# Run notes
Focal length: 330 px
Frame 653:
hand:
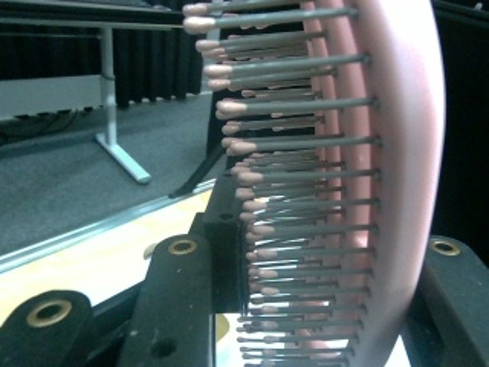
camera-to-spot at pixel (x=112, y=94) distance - 1.6 m
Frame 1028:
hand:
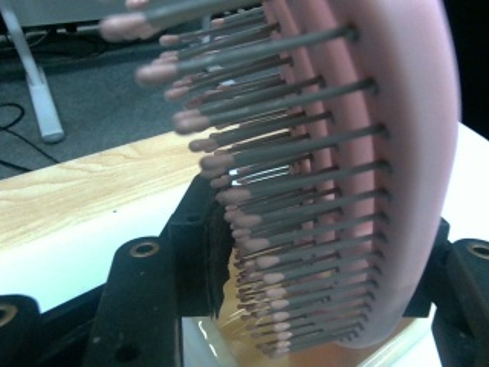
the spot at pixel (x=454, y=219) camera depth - 0.3 m
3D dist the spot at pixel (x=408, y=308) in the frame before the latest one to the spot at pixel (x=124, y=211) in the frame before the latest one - 1.5 m
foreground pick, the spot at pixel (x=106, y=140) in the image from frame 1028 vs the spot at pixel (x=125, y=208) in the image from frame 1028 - The spot at pixel (x=125, y=208) in the image from frame 1028
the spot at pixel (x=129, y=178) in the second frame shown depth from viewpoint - 0.3 m
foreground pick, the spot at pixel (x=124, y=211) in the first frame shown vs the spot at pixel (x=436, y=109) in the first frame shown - The spot at pixel (x=436, y=109) in the first frame shown
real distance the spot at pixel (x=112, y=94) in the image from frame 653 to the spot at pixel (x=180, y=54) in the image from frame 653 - 0.9 m
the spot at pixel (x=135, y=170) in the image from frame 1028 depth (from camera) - 0.3 m
